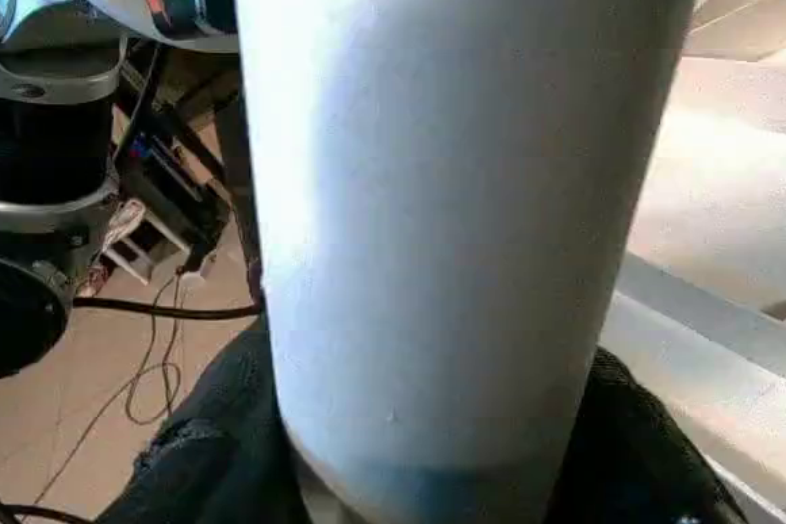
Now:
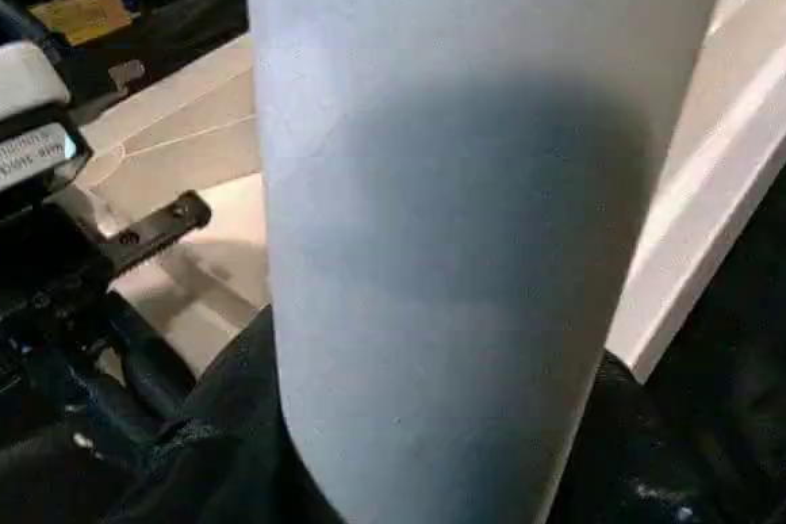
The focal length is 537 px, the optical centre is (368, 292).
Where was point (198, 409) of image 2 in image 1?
on the gripper
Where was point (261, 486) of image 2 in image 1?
on the gripper
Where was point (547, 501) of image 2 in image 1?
on the gripper
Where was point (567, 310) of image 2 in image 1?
on the gripper
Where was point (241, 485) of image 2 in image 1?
on the gripper
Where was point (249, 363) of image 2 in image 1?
on the gripper
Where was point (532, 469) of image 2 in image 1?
on the gripper
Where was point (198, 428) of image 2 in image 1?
on the gripper
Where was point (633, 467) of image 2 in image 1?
on the gripper
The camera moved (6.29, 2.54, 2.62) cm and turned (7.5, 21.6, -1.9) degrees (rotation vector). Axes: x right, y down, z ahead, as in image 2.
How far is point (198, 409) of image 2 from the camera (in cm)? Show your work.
Match in image 1: it moves with the camera, so can't triangulate
Depth by eye: about 6.6 cm
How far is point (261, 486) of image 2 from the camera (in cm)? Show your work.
Match in image 1: it moves with the camera, so can't triangulate
Depth by eye: about 6.2 cm
